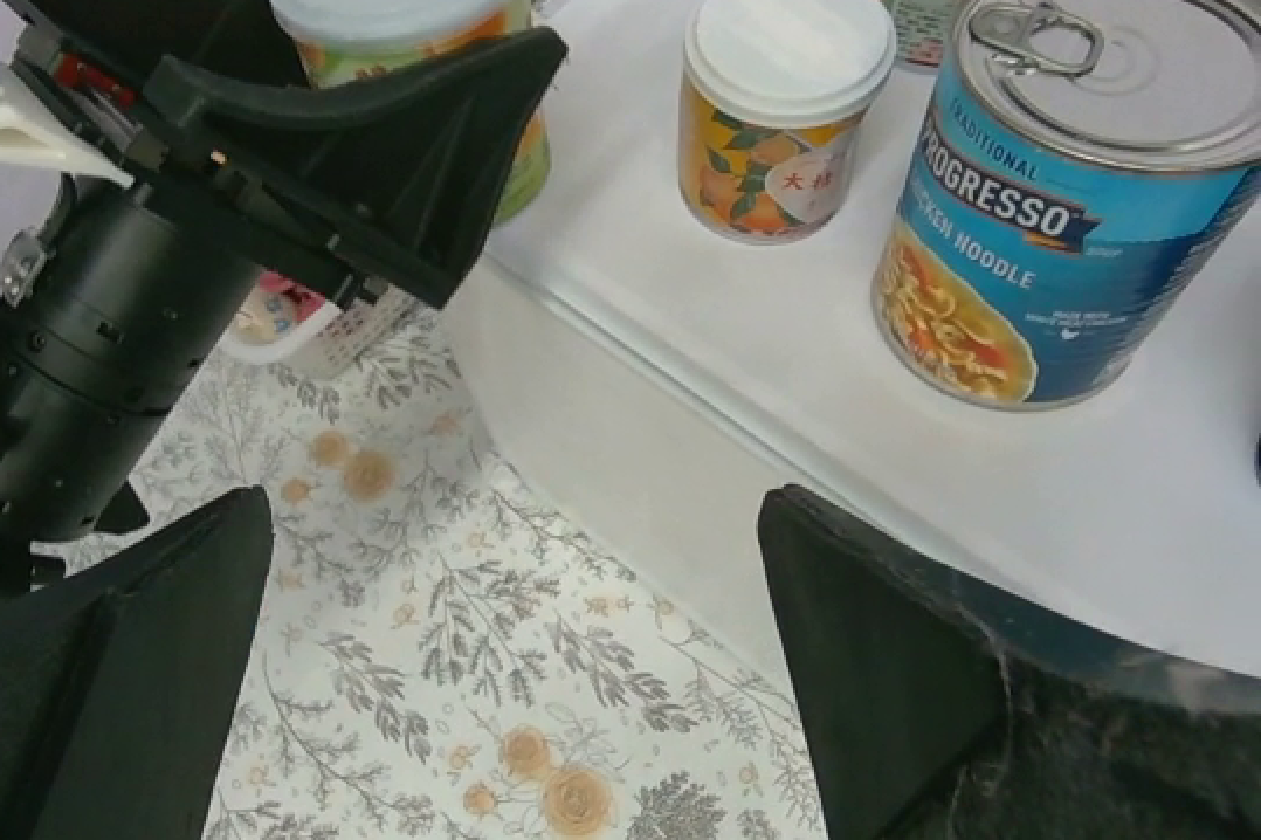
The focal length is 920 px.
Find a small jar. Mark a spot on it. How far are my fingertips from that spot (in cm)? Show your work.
Where the fingertips would meet: pixel (516, 502), depth ~ 14.9 cm
Small jar: pixel (789, 43), depth ~ 29.0 cm
Ahead = object depth - fingertip depth = 29.0 - 14.9 = 14.1 cm
Right of the fingertips ~ 8.6 cm
Down from the fingertips ~ -12.8 cm
Distance = sqrt(ahead**2 + right**2 + down**2) = sqrt(14.1**2 + 8.6**2 + (-12.8)**2) = 20.9 cm
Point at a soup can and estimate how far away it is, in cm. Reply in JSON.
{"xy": [1086, 160], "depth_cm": 20.7}
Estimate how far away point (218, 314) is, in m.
0.259
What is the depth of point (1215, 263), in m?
0.304
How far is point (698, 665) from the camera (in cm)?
56.1
